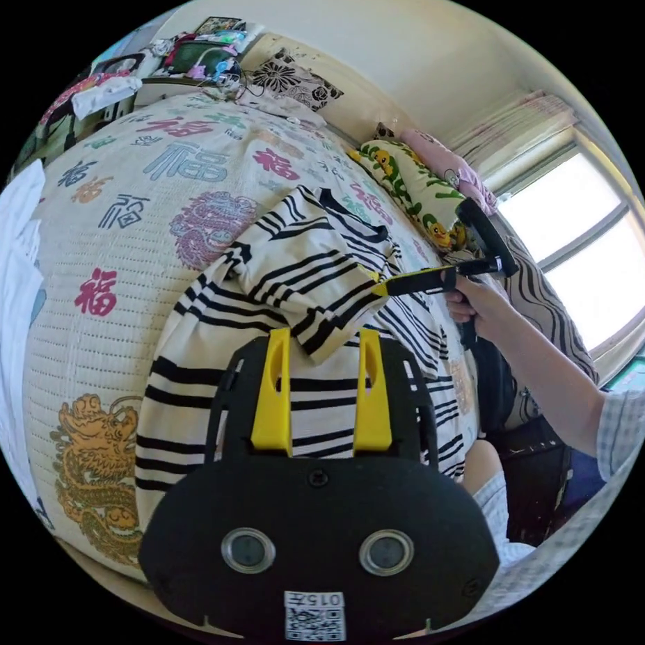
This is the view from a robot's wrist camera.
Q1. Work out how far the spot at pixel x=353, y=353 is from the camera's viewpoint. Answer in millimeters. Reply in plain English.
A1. The spot at pixel x=353, y=353 sits 301 millimeters from the camera.

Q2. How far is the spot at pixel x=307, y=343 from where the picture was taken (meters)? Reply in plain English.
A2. In this image, the depth of the spot at pixel x=307, y=343 is roughly 0.244 meters.

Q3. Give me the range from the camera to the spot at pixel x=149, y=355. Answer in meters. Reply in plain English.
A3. The distance between the lens and the spot at pixel x=149, y=355 is 0.152 meters.

